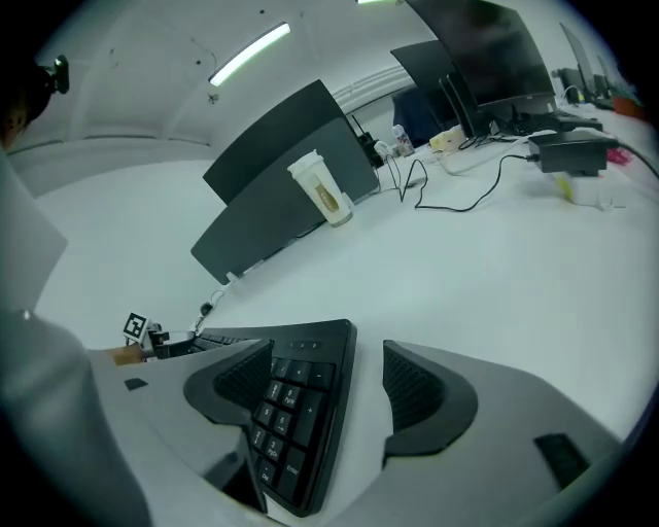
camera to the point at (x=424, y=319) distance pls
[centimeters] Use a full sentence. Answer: Measured from the camera, the point at (x=424, y=319) is 11.0 cm away.
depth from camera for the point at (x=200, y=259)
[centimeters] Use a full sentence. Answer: From the lens, the point at (x=200, y=259) is about 60.8 cm away.
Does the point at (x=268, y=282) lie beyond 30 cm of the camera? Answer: yes
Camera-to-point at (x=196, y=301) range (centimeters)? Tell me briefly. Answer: The depth at the point at (x=196, y=301) is 118.1 cm.
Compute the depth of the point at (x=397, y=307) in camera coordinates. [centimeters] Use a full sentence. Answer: The range from the camera to the point at (x=397, y=307) is 13.5 cm.
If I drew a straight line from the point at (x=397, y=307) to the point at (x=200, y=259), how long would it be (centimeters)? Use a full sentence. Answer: As the crow flies, the point at (x=397, y=307) to the point at (x=200, y=259) is 81.3 cm.
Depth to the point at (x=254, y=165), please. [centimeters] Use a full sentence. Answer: From where the picture was taken, the point at (x=254, y=165) is about 52.5 cm away.
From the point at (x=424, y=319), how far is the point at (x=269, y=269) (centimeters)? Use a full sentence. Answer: distance from the point at (x=424, y=319) to the point at (x=269, y=269) is roughly 46.1 cm
